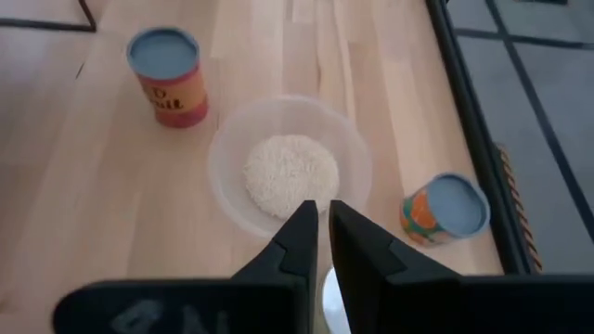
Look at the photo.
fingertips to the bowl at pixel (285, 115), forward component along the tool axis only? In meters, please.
0.245m
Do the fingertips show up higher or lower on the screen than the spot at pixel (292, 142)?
lower
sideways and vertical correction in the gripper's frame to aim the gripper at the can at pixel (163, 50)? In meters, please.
0.136m to the left, 0.059m up
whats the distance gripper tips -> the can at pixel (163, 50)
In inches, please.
10.1in
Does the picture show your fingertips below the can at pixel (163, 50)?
yes
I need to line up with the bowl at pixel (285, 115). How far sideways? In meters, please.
0.024m to the left
